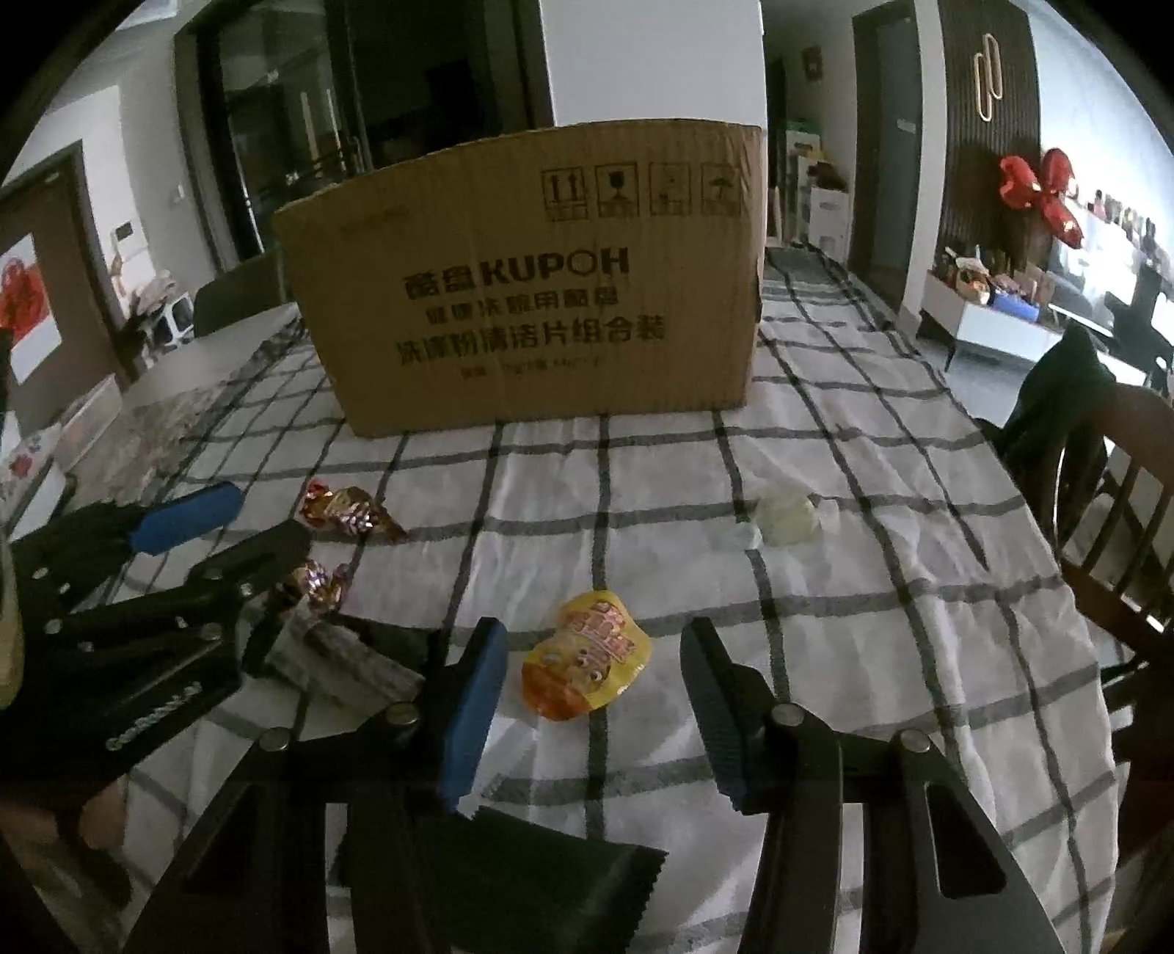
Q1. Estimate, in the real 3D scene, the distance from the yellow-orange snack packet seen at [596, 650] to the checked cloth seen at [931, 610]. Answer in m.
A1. roughly 0.128 m

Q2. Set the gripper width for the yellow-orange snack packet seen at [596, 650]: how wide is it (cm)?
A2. roughly 2.8 cm

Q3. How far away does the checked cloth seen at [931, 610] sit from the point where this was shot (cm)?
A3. roughly 13.4 cm

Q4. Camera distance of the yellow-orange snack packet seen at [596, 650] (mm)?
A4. roughly 133 mm

